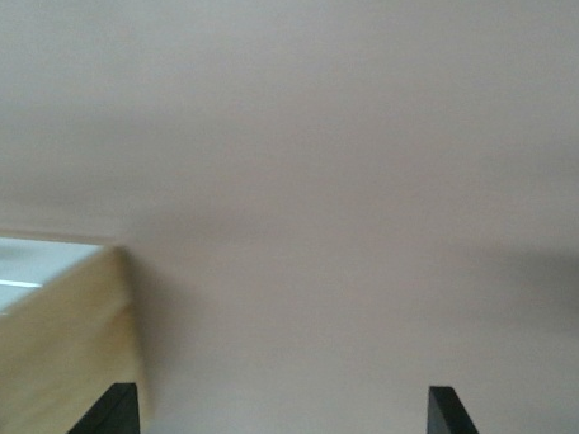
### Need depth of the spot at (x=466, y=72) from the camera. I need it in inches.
16.1 inches.

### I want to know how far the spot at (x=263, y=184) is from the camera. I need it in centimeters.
49.9 centimeters.

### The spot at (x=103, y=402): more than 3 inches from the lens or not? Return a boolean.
True

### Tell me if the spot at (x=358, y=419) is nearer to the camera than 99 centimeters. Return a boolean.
True

